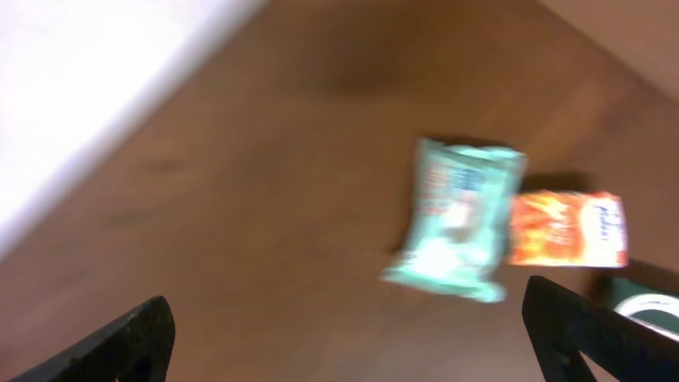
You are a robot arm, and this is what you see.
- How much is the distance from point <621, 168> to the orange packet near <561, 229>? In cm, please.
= 7.3
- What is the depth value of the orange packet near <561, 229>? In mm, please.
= 276
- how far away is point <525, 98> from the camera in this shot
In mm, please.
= 307
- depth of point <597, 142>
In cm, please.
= 28.8
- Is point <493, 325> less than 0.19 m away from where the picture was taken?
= Nope.
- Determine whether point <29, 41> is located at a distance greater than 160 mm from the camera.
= Yep.
